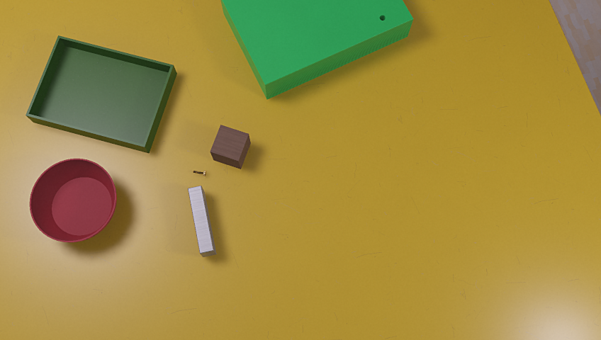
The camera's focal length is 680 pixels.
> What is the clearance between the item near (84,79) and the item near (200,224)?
approx. 8.0 centimeters
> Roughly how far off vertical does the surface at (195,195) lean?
approx. 90 deg
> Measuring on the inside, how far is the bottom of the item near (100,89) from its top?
approx. 2.4 centimeters
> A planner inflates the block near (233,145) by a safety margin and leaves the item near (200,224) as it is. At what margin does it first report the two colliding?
approx. 4.3 centimeters
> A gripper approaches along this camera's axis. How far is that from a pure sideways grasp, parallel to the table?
approx. 74 deg
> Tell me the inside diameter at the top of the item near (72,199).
approx. 10.2 centimeters
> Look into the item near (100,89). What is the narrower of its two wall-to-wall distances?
approx. 11.2 centimeters
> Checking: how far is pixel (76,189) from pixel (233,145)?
approx. 21.0 centimeters
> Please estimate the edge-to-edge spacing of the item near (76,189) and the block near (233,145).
approx. 12.4 centimeters
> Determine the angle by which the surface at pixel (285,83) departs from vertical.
approx. 0 deg
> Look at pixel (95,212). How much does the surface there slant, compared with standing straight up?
approx. 90 deg
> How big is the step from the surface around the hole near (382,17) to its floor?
approx. 1.2 centimeters
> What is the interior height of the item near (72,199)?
approx. 3.5 centimeters
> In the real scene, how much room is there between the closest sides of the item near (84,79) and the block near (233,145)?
approx. 8.4 centimeters
